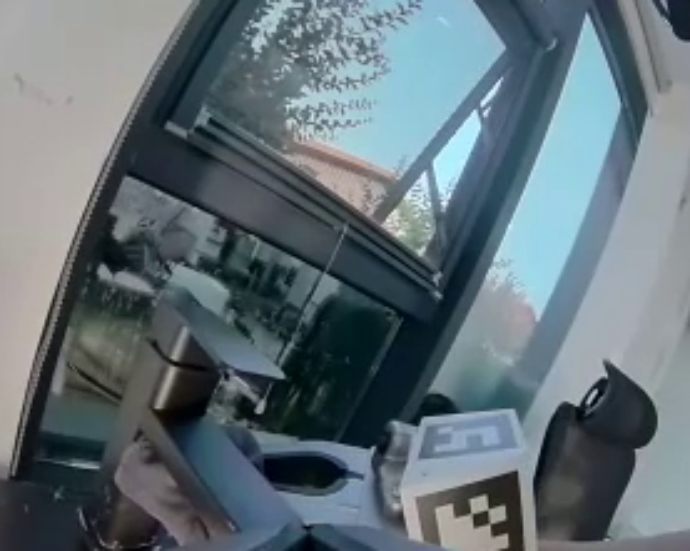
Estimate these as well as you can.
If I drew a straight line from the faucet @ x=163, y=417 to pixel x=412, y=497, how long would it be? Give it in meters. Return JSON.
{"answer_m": 0.145}
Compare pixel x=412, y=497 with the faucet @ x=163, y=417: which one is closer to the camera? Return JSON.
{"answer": "pixel x=412, y=497"}
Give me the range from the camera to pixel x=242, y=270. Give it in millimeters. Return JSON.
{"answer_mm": 748}
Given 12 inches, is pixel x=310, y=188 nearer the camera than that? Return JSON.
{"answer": false}
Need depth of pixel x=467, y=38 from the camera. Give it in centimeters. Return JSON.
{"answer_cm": 92.7}
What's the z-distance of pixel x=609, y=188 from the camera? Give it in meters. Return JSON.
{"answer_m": 1.603}
